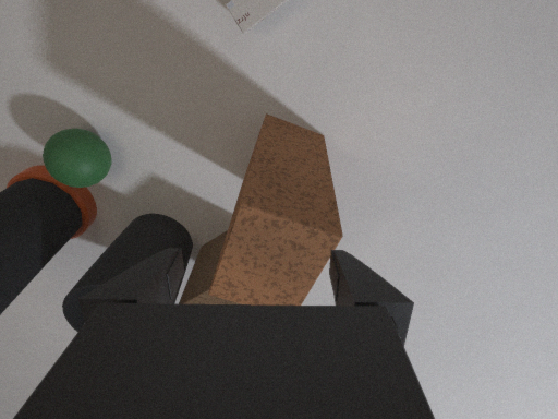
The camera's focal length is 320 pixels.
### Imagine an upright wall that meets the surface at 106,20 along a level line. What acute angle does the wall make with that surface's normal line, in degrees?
0 deg

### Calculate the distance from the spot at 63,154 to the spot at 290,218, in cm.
23.1cm

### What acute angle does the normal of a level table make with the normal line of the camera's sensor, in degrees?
33 deg

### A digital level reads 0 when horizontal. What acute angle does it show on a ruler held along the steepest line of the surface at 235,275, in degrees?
0 deg

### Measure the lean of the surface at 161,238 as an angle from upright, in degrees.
4 deg

